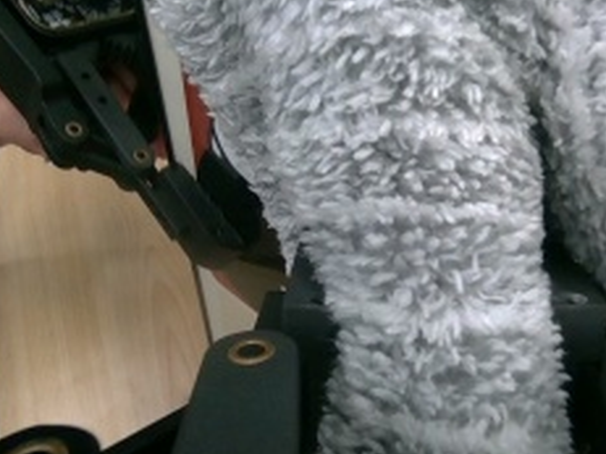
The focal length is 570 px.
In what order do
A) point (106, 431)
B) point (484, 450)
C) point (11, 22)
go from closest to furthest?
point (484, 450), point (11, 22), point (106, 431)

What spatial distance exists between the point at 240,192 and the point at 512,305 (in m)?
0.144

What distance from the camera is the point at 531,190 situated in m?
0.072

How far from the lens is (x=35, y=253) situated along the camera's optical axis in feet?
1.502

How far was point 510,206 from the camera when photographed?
7.0 centimetres

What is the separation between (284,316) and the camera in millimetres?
79

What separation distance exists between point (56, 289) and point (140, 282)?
6.3 centimetres

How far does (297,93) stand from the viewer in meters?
0.073

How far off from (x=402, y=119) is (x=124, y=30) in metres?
0.181

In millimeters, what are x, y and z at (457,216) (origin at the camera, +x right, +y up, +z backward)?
(19, 1, -69)

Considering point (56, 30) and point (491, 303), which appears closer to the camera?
point (491, 303)

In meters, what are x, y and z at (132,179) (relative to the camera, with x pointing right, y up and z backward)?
(-0.059, 0.017, -0.209)

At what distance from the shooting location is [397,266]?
0.071 metres

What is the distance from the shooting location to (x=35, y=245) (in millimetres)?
461

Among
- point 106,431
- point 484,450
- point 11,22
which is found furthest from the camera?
point 106,431

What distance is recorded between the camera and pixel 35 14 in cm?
20.2

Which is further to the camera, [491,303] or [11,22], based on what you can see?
[11,22]

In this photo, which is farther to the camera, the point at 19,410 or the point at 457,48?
the point at 19,410

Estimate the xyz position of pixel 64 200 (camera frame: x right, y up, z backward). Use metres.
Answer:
(-0.185, 0.021, -0.474)

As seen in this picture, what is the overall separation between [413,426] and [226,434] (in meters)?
0.024

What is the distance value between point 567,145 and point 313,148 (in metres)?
0.034

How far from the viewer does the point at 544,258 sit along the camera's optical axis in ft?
0.271

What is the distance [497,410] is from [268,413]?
0.092ft
